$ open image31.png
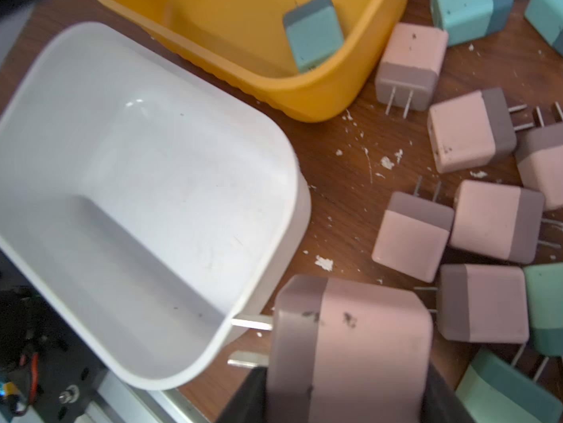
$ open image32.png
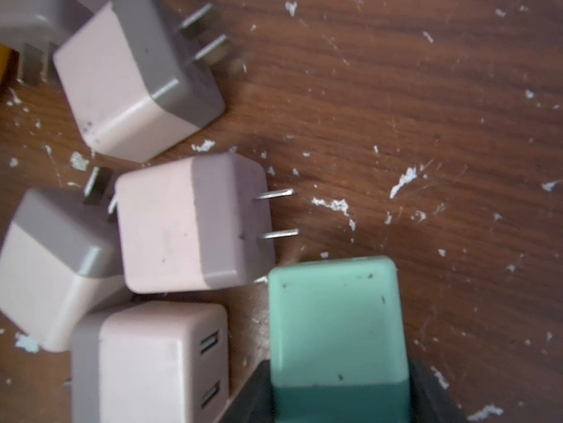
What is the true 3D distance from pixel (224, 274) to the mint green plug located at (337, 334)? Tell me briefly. Estimated: 44mm.
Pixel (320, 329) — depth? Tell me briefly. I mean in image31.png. Close to 70mm.
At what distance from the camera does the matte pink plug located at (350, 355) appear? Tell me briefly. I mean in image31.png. 67mm or so.
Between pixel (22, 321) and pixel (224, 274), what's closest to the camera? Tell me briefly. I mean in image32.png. Pixel (224, 274), by the look of it.
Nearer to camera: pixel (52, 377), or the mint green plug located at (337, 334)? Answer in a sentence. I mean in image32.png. Pretty sure it's the mint green plug located at (337, 334).
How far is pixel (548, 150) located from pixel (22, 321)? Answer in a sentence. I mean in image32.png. The distance is about 213mm.
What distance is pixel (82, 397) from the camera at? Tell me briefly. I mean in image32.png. 110mm, roughly.
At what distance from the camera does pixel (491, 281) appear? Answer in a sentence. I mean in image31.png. Pixel (491, 281) sits about 136mm away.
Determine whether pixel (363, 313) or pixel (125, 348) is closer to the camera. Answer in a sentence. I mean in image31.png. Pixel (363, 313) sits closer.
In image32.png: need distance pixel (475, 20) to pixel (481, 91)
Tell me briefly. 28mm
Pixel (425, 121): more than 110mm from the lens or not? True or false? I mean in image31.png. True.
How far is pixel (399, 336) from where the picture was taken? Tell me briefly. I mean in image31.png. Estimated at 65mm.
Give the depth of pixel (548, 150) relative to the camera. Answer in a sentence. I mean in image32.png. It's roughly 84mm from the lens.
